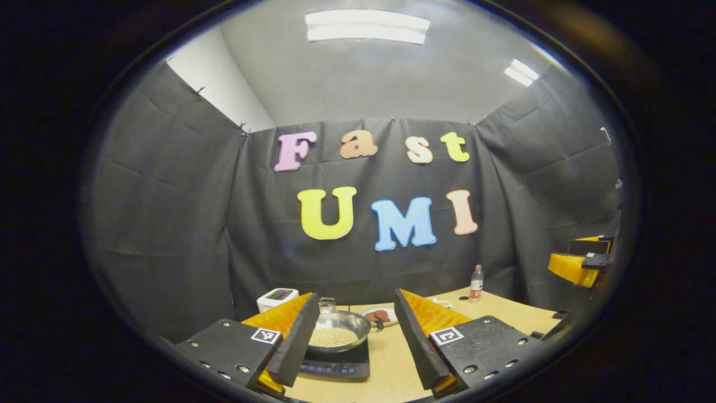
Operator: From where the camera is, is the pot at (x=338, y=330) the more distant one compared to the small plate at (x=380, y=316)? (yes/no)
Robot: no
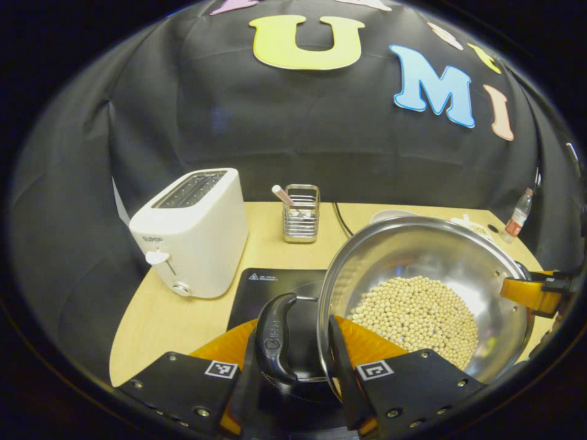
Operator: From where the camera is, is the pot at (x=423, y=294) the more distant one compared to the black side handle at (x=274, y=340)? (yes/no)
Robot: yes
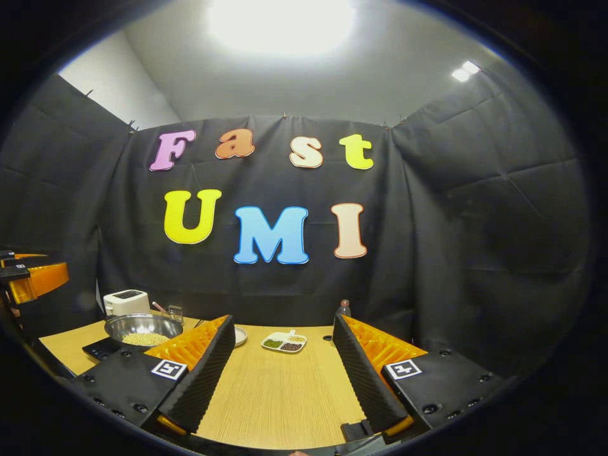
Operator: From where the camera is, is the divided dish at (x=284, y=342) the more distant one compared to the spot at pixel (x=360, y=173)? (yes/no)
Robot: no
